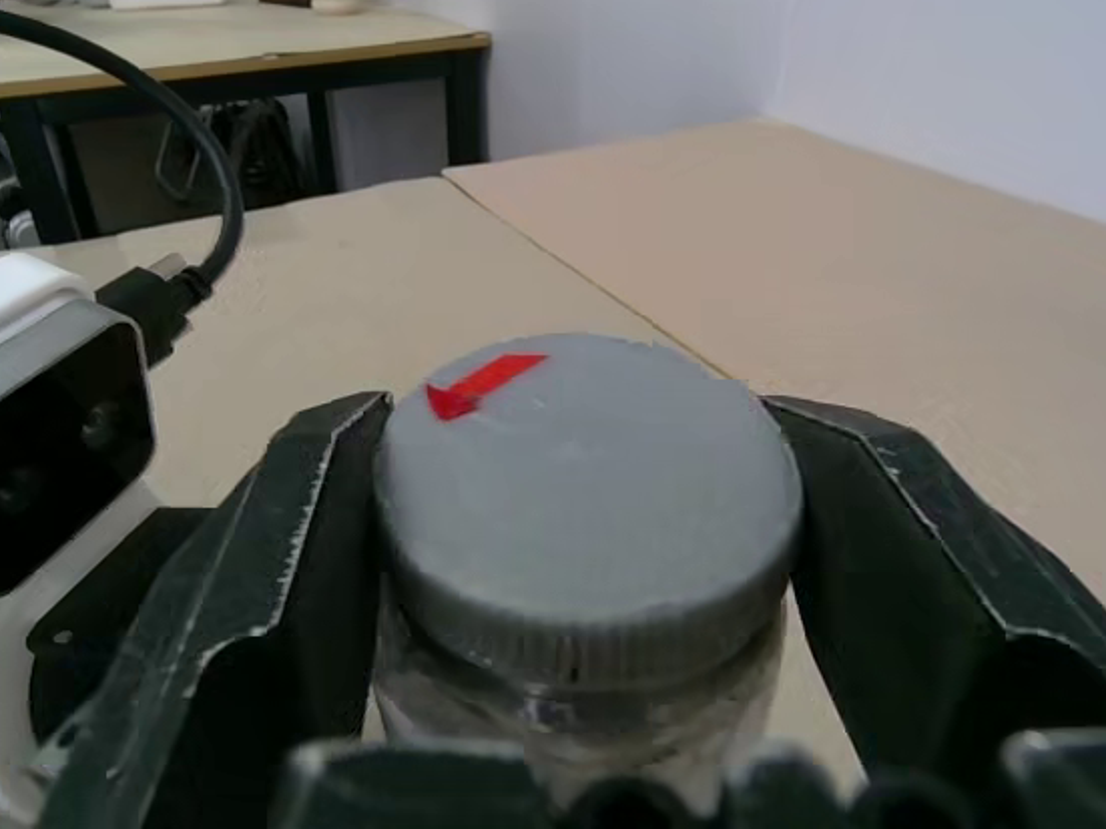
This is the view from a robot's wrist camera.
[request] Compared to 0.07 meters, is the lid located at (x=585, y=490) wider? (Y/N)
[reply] N
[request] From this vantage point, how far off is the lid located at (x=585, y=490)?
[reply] 8.1 centimeters
